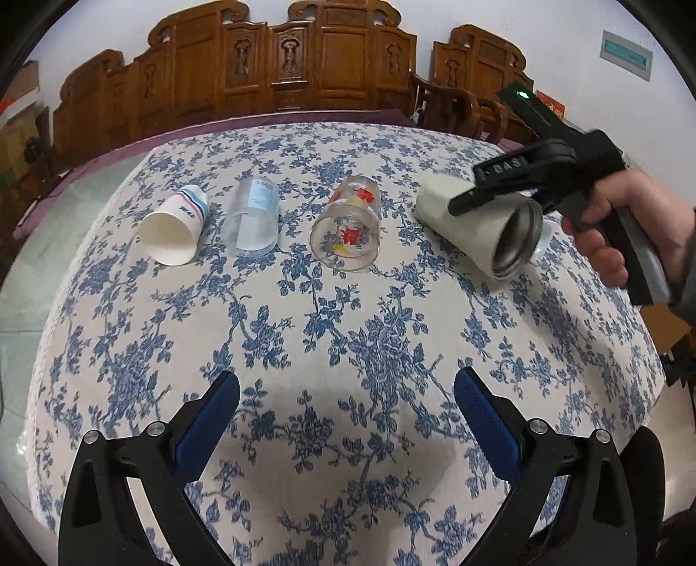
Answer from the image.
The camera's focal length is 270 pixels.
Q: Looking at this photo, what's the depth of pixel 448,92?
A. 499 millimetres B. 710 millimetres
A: B
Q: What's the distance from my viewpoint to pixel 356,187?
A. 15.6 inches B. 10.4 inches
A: B
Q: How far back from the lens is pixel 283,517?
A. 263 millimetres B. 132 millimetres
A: B
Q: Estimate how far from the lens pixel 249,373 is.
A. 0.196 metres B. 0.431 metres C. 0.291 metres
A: A
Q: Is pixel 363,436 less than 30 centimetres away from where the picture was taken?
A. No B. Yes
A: B
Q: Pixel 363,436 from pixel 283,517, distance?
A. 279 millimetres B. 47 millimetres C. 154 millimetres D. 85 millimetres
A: D
